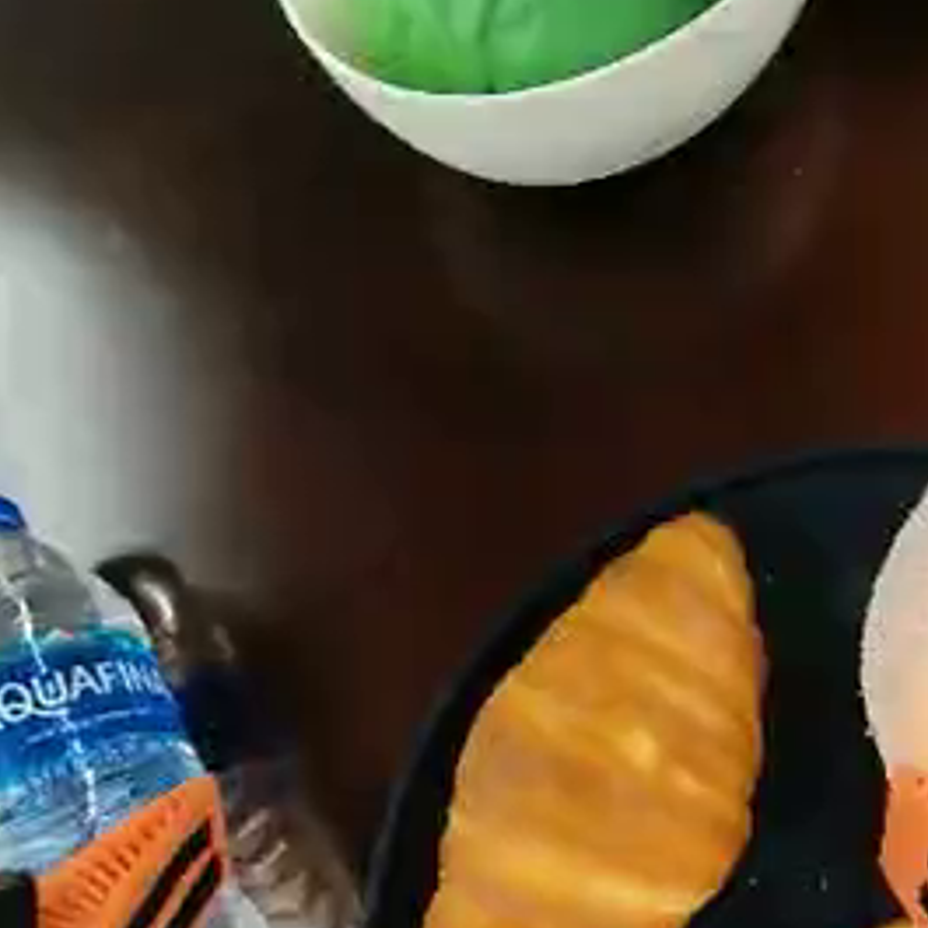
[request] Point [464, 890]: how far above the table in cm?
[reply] 3.6 cm
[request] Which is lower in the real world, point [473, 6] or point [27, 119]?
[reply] point [27, 119]
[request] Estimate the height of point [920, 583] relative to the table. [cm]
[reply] 5.4 cm
